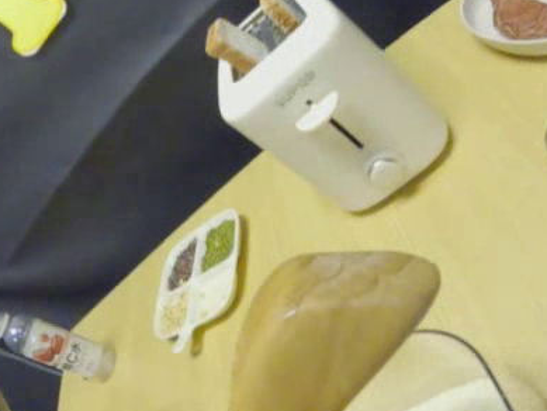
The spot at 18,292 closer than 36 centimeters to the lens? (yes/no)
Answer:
no
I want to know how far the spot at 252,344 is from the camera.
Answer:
Maybe 8.1 centimeters.
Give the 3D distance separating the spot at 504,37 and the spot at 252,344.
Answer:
roughly 43.0 centimeters
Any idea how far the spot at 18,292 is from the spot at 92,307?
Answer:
Around 16.9 centimeters, point to point.
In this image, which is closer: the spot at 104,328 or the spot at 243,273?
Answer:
It's the spot at 243,273.
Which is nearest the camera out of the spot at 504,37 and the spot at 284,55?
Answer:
The spot at 284,55 is closer to the camera.
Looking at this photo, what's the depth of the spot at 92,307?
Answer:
About 89.8 centimeters from the camera.
